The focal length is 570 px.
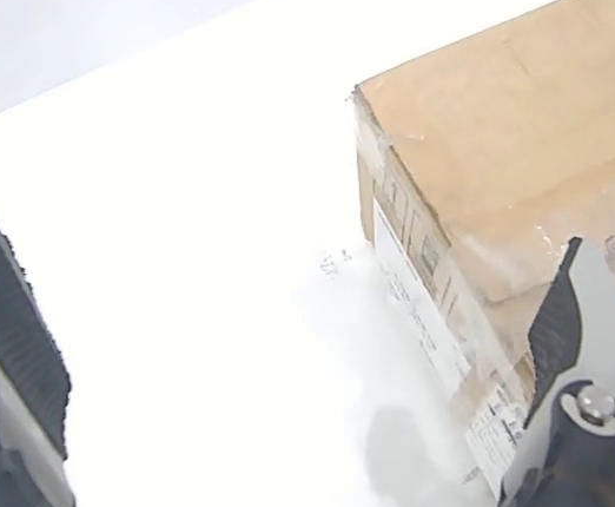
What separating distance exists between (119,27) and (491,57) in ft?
4.37

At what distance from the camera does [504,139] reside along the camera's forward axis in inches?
9.91

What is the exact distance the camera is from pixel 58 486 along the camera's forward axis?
87 millimetres

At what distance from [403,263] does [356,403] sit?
11.4 centimetres

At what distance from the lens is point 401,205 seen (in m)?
0.28

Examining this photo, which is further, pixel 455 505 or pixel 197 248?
pixel 197 248

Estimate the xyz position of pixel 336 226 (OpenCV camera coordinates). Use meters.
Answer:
(0.022, -0.020, 0.429)

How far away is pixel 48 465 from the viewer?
87 millimetres

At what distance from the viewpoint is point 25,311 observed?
0.11 m

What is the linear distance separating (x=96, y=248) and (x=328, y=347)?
0.682ft

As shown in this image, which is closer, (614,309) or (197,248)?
(614,309)

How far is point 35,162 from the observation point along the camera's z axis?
496 mm

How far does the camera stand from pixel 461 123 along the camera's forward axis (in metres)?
0.26

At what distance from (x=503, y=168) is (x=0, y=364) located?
0.21m

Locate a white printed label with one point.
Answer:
(424, 294)

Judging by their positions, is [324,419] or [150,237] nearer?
[324,419]

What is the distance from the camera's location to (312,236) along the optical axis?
429mm

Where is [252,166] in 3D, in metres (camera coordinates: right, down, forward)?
(-0.045, -0.072, 0.460)
